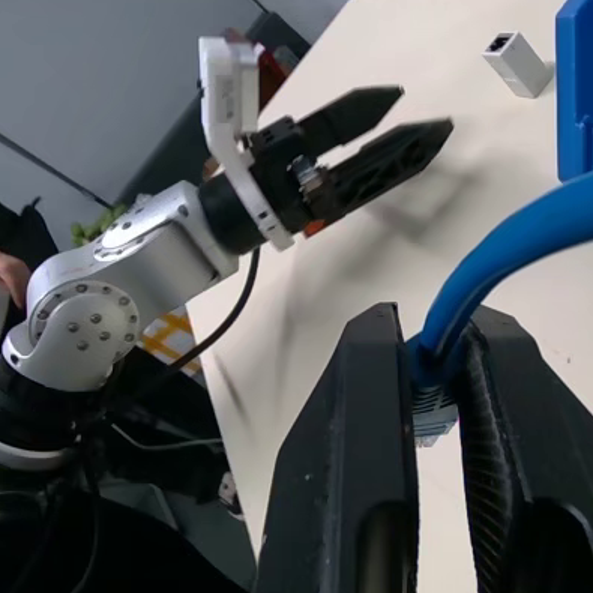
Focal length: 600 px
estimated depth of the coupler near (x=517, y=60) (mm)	322
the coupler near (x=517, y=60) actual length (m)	0.039
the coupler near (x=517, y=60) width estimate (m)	0.022
